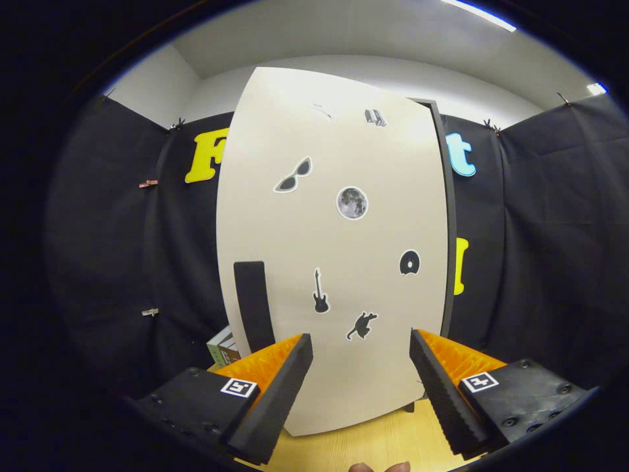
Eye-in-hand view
Subtracting the depth of the cabinet door near (334,248) from that of the surface at (195,212) gives 62.2cm.
The depth of the surface at (210,293) is 88.1cm.
The surface at (350,217) sits 28.0cm from the camera.
As the crow flies, the surface at (186,219) to the cabinet door near (334,248) is 90.9cm.
Measured from the camera, the farther of the surface at (186,219) and the surface at (489,225) is the surface at (186,219).
From the viewpoint of this photo, the surface at (502,194) is 69.7cm away.
The surface at (493,185) sits 70.6cm from the camera.
